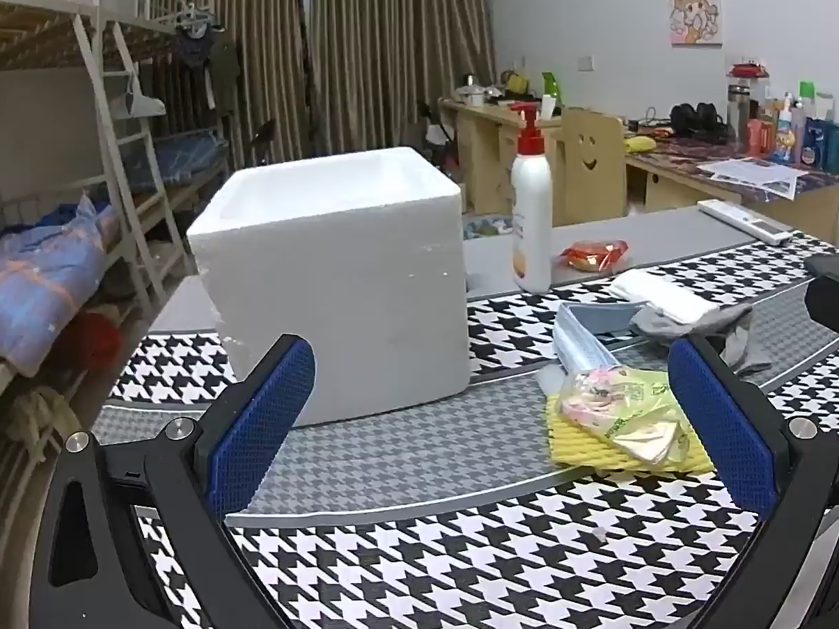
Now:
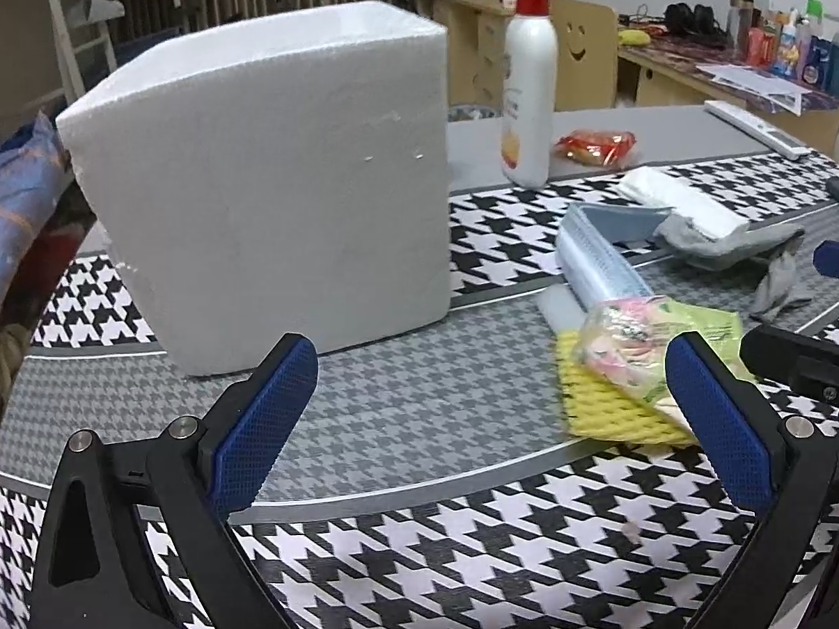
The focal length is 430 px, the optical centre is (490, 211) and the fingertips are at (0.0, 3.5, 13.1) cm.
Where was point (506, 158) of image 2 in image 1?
[516, 269]
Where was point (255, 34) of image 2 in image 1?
[315, 178]
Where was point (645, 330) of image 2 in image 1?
[606, 389]
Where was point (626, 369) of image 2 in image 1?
[591, 414]
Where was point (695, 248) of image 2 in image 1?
[663, 331]
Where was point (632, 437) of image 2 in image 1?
[596, 463]
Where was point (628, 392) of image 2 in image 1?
[592, 431]
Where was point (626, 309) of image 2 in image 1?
[594, 375]
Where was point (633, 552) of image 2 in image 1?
[601, 548]
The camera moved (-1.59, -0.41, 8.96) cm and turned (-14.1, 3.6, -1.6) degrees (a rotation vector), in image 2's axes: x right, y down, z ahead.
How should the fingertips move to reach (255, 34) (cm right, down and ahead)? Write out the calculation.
In image 1: (315, 178)
Lens distortion: too large to triangulate
Estimated depth ≈ 25.0 cm
Right of the camera ≈ -16.5 cm
Down from the camera ≈ -12.4 cm
Offset = (right, down, depth) − fingertips = (-16.5, -12.4, 25.0) − (0.0, 3.5, 13.1) = (-16.5, -15.9, 11.9) cm
Would closing now pinch that exact spot? no
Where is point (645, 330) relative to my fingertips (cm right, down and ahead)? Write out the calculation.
In image 1: (606, 389)
Lens distortion: significant, but it mostly cancels in the depth
Without the rotation = (606, 389) rotated by (14.1, -3.6, 1.6) degrees = (568, 275)
Shift in x = 568 − 645 = -77 px
Pixels from centre = 568 − 490 = 78 px
Depth = (focal length × move right − pixels from centre × move ahead) ÷ shift = (430 × (-1.59) − 78 × 8.96) ÷ (-77) = (-683.7 − 698.88) ÷ (-77) = -1382.58 ÷ (-77) = 18.0 cm
Right of the camera ≈ 7.0 cm
Down from the camera ≈ 5.4 cm
Offset = (right, down, depth) − fingertips = (7.0, 5.4, 18.0) − (0.0, 3.5, 13.1) = (7.0, 1.9, 4.9) cm
Would closing now pinch that exact spot? no
